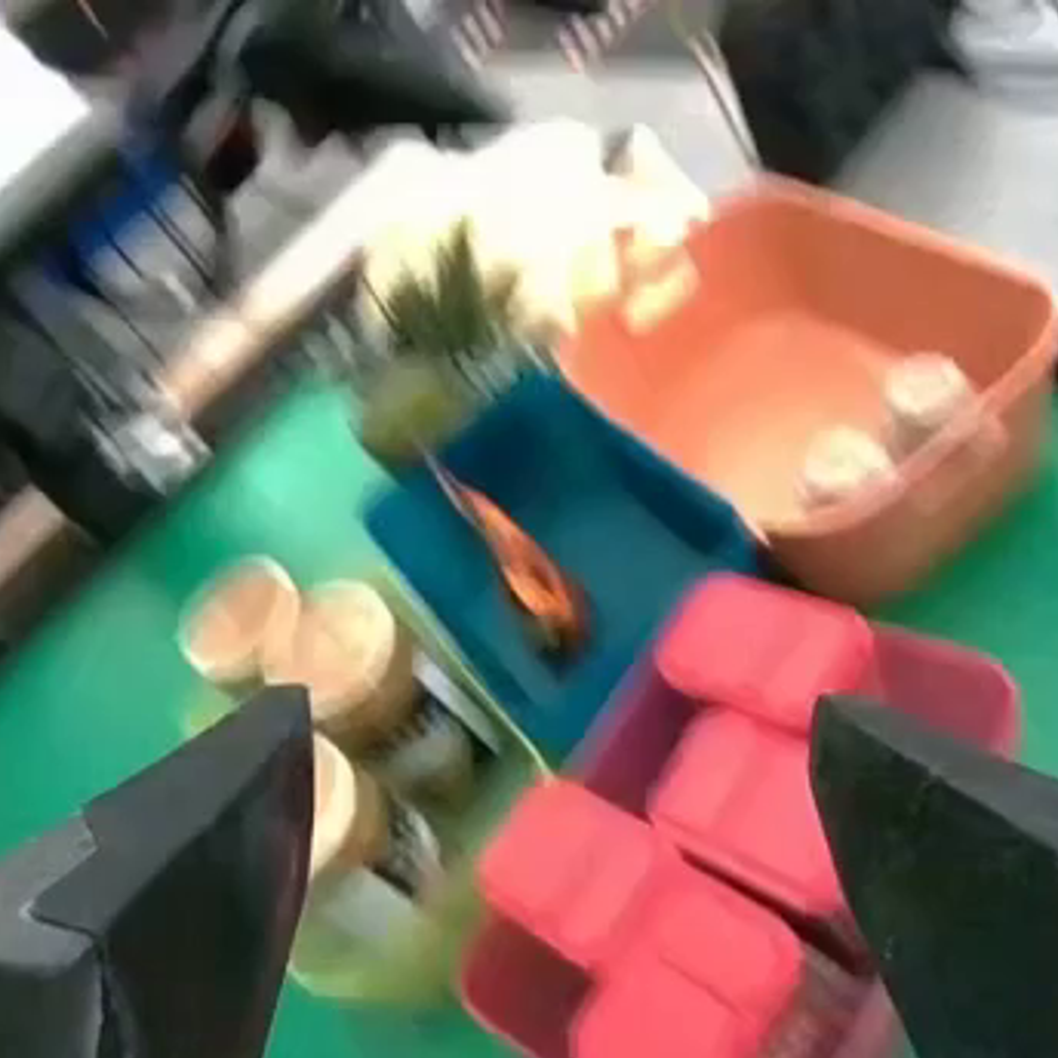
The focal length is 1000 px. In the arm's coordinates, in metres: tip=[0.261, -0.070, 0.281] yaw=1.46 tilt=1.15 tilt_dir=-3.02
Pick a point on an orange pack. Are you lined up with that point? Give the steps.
Orange pack: at (518, 567)
Going straight down, the gripper lands: below the image
Offset right in the image ~ -0.109 m
Offset up in the image ~ 0.245 m
Image right, in the arm's axes = (cos(yaw), sin(yaw)) = (cos(1.46), sin(1.46)) = (0.111, 0.994)
Image up, in the arm's axes = (-sin(yaw), cos(yaw)) = (-0.994, 0.111)
Move = offset right * image right + offset up * image up = -0.109 * (0.111, 0.994) + 0.245 * (-0.994, 0.111) = (-0.256, -0.081) m
Goal = tip + move = (0.261, -0.070) + (-0.256, -0.081) = (0.005, -0.151) m
Length of the move = sqrt((-0.256)**2 + (-0.081)**2) = 0.269 m
Lined up (within 0.02 m)? 0.269 >= 0.02, so no
